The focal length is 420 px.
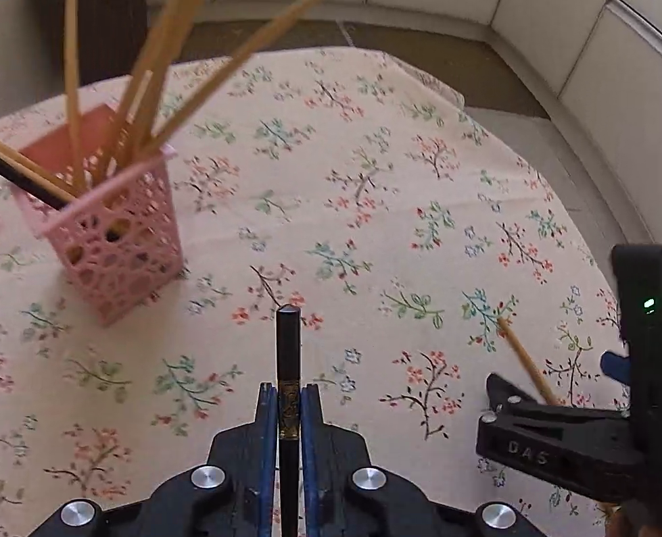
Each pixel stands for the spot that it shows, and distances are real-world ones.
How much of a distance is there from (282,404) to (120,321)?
16.7 cm

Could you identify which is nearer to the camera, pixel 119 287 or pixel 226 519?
pixel 226 519

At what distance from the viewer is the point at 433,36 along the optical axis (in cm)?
109.3

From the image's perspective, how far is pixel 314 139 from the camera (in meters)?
0.34

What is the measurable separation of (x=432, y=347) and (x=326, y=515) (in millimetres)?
199

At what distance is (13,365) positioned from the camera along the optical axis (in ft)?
0.67

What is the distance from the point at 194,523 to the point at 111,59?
93.6 cm

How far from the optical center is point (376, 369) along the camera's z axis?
24.5cm

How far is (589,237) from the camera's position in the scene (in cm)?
74.0

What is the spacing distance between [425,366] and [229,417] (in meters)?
0.12

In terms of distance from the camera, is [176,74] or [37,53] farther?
[37,53]

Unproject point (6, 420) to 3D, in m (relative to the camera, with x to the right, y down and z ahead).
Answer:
(-0.195, 0.090, 0.184)

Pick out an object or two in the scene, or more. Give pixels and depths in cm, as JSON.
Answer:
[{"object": "cloth", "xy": [359, 232], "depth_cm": 30.0}]

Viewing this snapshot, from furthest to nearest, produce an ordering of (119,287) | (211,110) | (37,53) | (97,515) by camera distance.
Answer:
(37,53), (211,110), (119,287), (97,515)

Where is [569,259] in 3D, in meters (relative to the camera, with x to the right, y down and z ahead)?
(0.209, -0.011, 0.323)

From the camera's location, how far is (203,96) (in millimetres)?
159

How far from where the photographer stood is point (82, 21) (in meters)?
0.61

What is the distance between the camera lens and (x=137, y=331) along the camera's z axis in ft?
0.76
